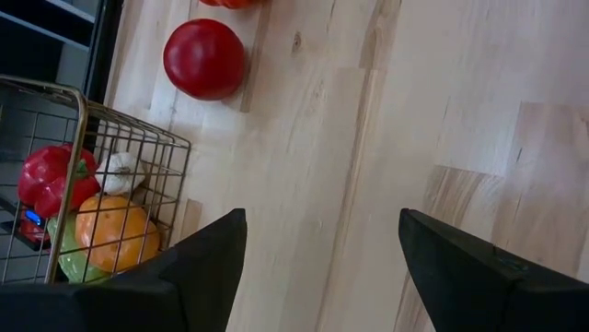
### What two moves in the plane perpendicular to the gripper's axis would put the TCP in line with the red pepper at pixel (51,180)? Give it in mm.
Left by 257 millimeters, down by 56 millimeters.

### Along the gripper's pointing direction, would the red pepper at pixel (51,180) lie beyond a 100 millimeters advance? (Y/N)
Y.

